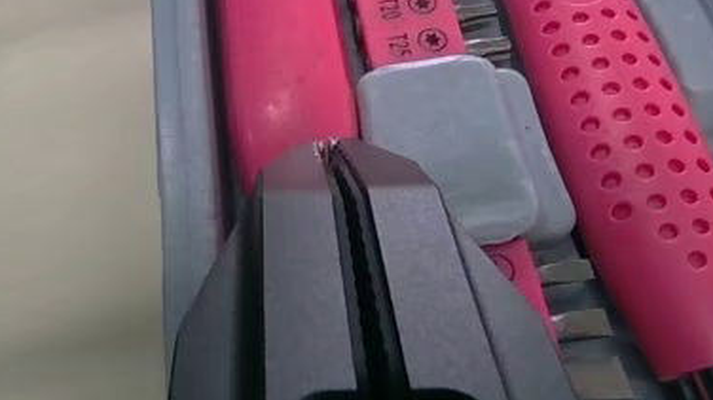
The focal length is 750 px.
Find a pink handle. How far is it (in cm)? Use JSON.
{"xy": [658, 220], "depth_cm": 10.4}
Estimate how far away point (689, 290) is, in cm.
9.9
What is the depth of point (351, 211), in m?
0.079
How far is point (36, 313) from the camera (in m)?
0.123
